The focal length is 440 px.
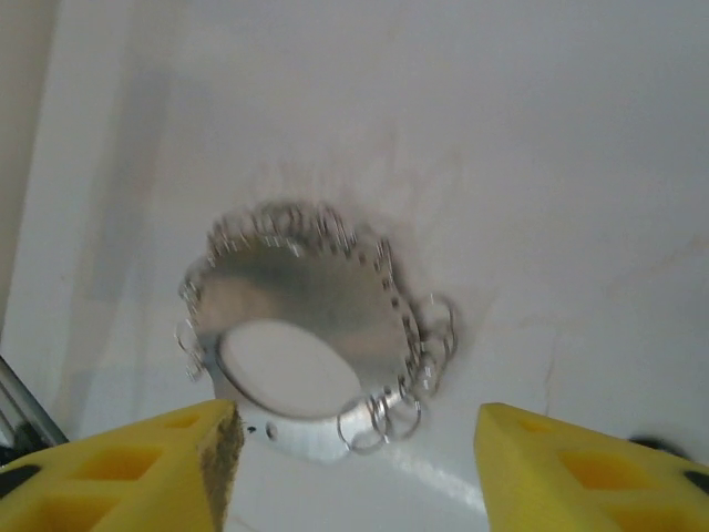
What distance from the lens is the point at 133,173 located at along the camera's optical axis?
380 millimetres

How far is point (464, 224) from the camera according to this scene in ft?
0.608

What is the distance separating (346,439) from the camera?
21.2 cm

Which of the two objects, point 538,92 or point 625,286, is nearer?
point 625,286

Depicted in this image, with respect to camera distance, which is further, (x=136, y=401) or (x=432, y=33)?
(x=136, y=401)

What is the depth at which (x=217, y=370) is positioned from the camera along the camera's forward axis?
0.919 ft

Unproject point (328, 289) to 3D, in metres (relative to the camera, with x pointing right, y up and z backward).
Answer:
(-0.012, -0.012, -0.229)

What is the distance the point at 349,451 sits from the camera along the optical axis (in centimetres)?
21.1

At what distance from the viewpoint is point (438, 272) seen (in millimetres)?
191

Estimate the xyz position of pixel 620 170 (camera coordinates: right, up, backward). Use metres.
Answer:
(0.094, 0.034, -0.151)

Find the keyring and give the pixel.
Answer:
[299, 321]

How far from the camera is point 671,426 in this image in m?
0.136

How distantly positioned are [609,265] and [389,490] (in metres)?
0.133

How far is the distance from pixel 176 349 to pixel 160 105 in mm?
203

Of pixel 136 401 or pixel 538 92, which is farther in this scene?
pixel 136 401

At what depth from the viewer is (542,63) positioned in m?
0.172

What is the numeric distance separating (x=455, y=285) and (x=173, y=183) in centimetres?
24.8

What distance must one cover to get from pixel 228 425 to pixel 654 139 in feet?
0.522
